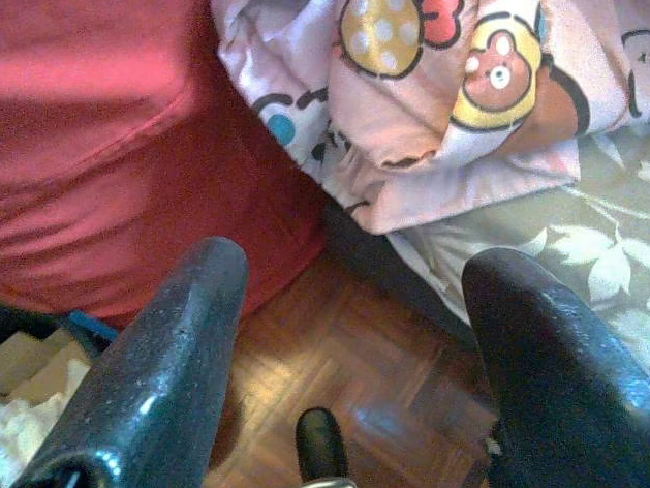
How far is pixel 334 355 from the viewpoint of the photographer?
700mm

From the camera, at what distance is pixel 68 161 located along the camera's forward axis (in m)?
0.313

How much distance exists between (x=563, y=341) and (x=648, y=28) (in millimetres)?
330

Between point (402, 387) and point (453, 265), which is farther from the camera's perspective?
point (402, 387)

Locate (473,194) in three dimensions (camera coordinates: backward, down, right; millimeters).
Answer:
(-340, -40, 121)

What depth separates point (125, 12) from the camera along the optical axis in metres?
0.283

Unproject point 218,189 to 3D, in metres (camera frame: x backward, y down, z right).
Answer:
(-0.459, -0.060, -0.118)

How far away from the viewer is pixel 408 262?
0.479m

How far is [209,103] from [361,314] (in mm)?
458

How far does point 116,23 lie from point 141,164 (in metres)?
0.121

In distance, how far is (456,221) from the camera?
374 millimetres

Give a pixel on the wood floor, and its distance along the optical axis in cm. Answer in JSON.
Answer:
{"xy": [345, 346], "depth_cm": 70.4}

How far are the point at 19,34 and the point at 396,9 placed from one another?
0.225 metres

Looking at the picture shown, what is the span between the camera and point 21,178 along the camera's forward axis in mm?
292

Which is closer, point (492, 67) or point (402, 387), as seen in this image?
point (492, 67)

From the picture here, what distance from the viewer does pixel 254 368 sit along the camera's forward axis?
2.283 ft

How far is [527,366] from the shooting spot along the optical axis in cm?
7.5

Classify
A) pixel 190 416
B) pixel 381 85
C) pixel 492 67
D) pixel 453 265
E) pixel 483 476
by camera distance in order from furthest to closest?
pixel 483 476, pixel 453 265, pixel 381 85, pixel 492 67, pixel 190 416
